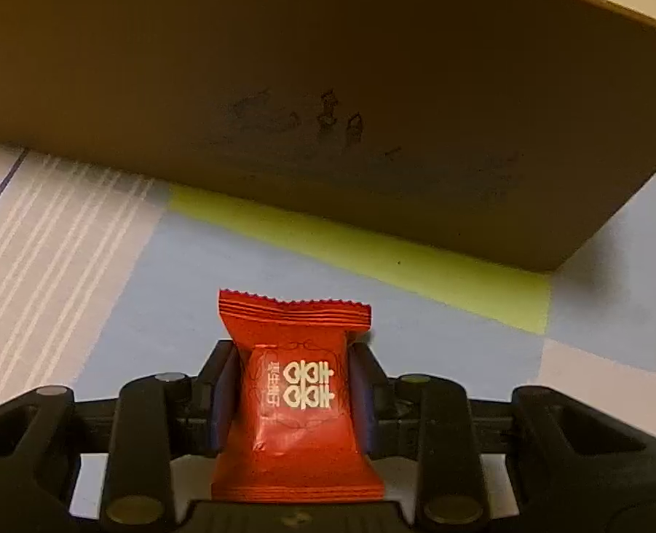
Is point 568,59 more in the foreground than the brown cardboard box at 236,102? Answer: yes
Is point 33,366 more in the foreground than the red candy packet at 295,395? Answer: no
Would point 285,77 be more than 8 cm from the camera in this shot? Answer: yes
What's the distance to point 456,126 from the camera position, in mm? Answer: 135 mm, roughly.
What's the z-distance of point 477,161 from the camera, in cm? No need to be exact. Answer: That's 15 cm.
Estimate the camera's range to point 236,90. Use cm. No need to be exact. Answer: The depth is 14 cm.
